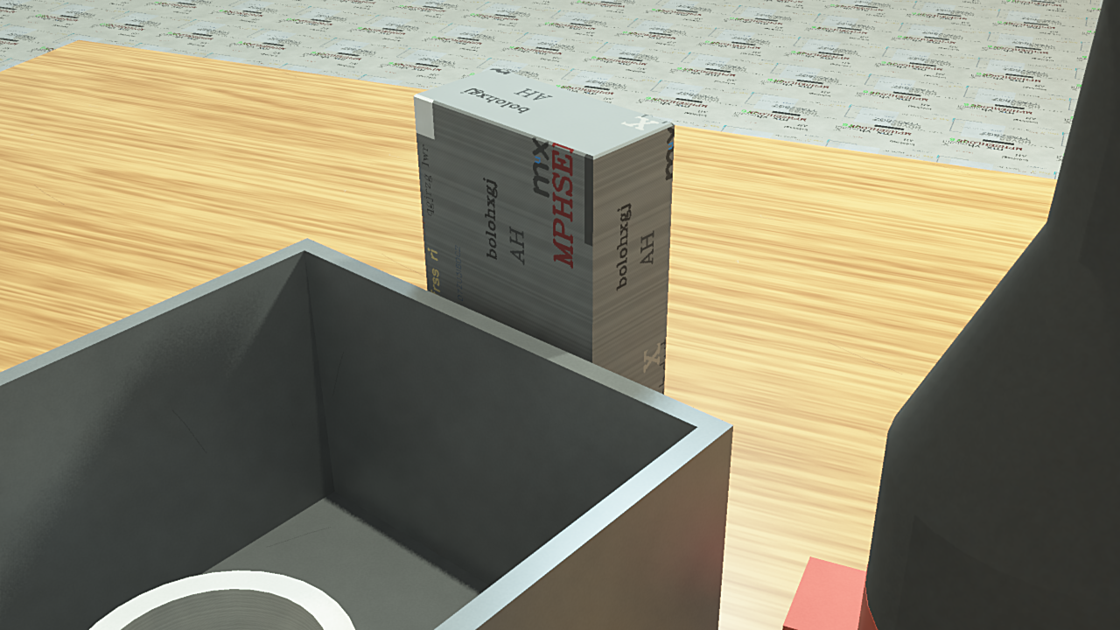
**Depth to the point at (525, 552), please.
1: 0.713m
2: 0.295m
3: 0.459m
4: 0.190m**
3

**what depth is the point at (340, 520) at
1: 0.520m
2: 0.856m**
1

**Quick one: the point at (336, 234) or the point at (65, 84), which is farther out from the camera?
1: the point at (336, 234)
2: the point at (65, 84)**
2

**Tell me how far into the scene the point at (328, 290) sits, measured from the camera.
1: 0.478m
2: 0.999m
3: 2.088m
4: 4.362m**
1

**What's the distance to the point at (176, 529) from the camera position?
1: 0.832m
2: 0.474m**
2

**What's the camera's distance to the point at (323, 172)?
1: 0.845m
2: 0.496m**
1

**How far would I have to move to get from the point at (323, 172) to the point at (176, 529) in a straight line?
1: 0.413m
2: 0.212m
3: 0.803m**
1

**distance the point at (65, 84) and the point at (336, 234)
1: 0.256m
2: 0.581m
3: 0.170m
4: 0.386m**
4

